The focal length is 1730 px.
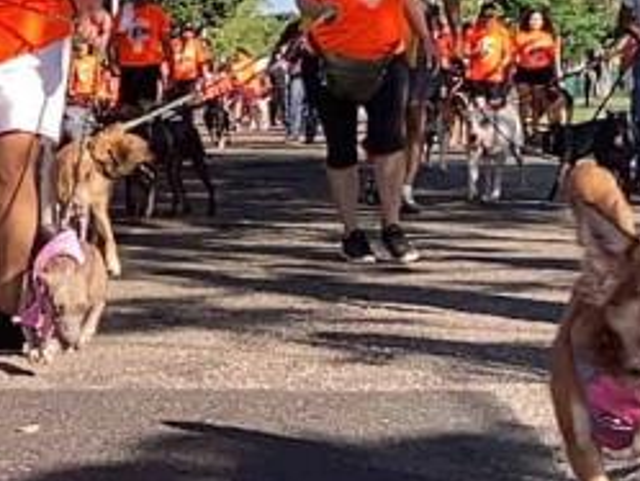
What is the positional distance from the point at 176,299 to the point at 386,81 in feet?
6.92

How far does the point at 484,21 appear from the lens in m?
17.8

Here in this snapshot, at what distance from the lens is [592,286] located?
3.95 m

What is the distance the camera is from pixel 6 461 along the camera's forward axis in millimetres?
4505

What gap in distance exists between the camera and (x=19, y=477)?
4.34 metres

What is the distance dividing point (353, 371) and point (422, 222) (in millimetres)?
6307

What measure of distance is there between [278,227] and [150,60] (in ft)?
16.4

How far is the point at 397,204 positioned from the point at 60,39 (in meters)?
3.61

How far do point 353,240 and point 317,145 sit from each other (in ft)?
69.0

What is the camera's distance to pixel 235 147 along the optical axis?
94.6 feet

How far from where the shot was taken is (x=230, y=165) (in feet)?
71.4

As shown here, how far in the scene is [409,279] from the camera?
8557 millimetres

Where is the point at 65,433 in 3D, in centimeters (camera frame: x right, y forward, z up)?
(-72, 487, -55)

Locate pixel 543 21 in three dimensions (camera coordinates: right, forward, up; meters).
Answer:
(2.19, 18.00, 2.18)

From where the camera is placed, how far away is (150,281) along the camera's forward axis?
8.68 meters

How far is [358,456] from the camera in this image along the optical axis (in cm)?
465

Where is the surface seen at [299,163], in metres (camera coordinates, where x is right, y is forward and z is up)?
(-0.28, 22.43, 0.98)

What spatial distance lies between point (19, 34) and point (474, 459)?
2.46 m
